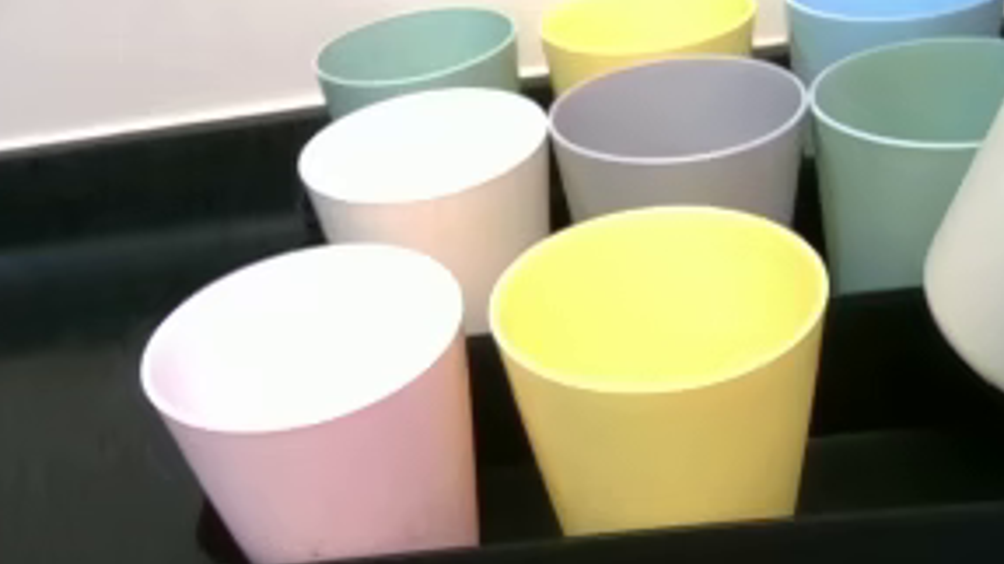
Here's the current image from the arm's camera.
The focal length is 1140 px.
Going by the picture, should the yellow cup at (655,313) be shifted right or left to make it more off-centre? Right
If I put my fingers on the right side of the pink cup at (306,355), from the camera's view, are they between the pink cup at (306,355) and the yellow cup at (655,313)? Yes
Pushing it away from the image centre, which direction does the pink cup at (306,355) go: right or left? Left
